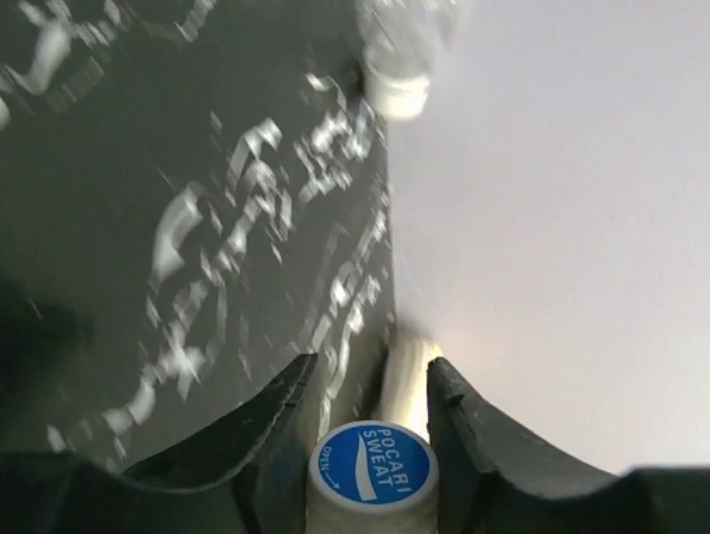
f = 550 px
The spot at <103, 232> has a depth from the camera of 0.125 m.
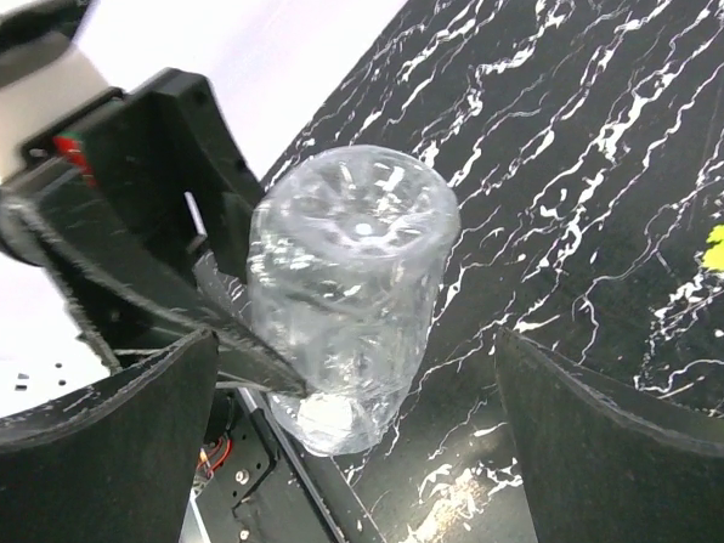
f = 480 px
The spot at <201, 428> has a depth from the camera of 0.131 m.
